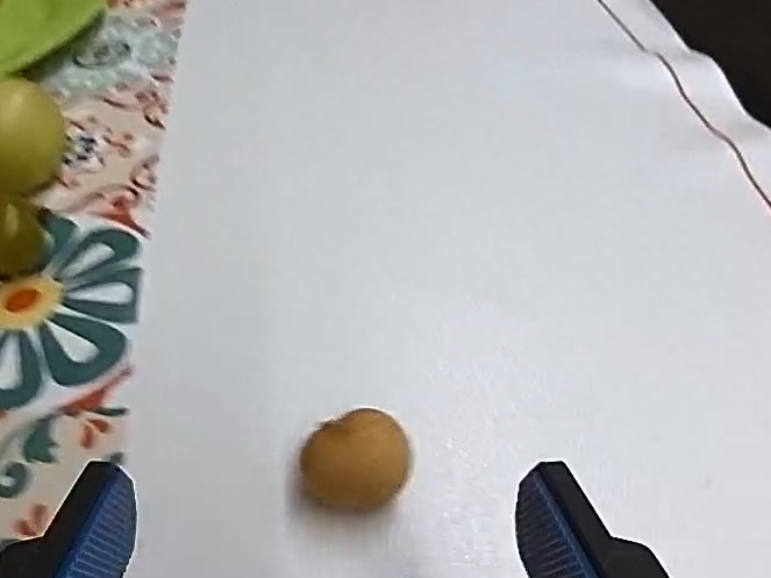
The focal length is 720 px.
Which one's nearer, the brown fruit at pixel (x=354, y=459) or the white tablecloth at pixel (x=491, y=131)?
The brown fruit.
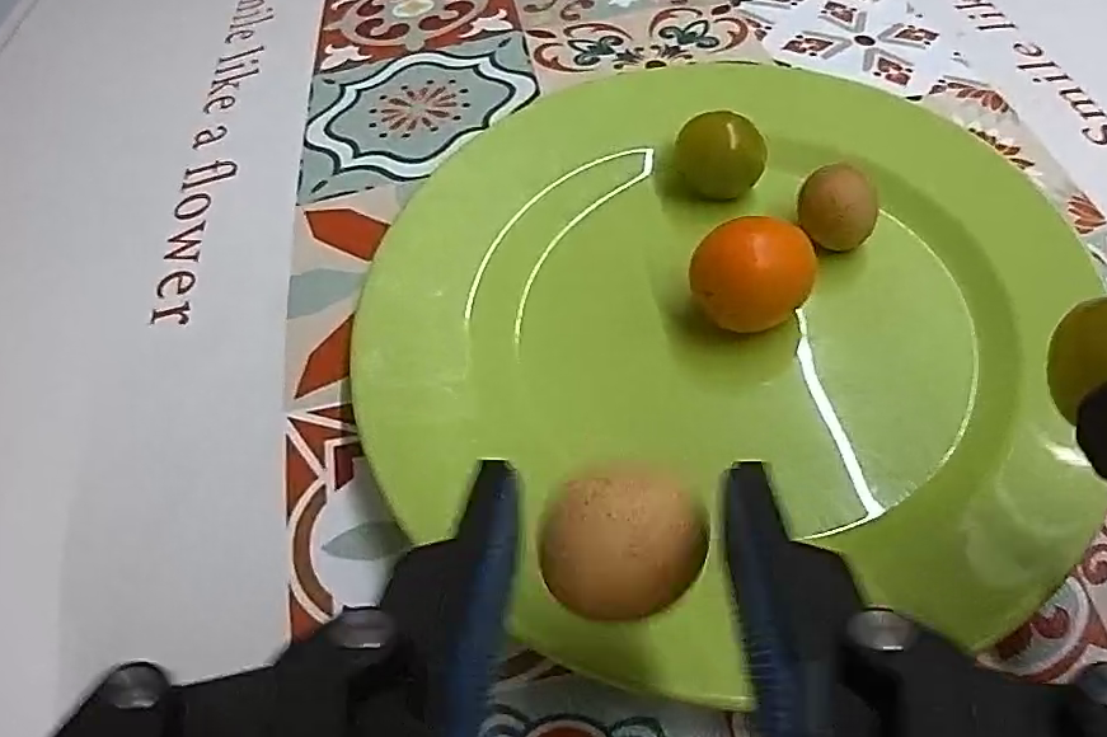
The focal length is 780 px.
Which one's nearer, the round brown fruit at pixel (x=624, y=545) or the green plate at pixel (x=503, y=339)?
The round brown fruit.
